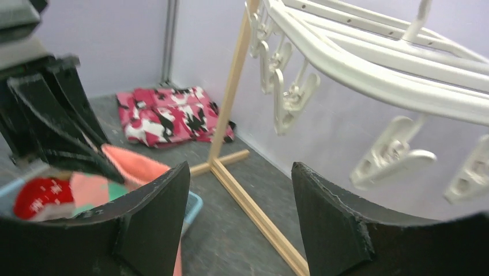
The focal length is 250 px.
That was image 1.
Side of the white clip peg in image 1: right.
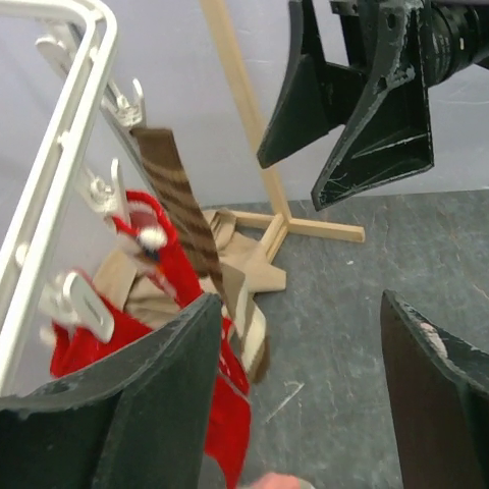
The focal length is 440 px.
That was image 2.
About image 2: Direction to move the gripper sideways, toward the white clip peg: left.
